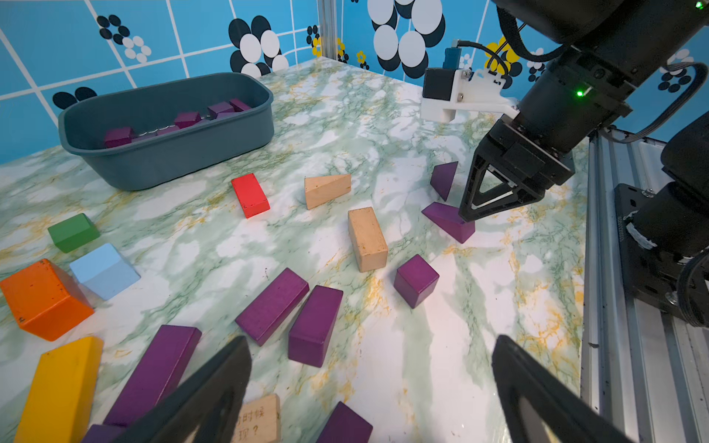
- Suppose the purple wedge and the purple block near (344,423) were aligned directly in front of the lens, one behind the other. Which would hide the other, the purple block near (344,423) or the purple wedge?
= the purple block
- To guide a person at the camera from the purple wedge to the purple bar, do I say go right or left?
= left
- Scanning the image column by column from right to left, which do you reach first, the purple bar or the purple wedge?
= the purple wedge
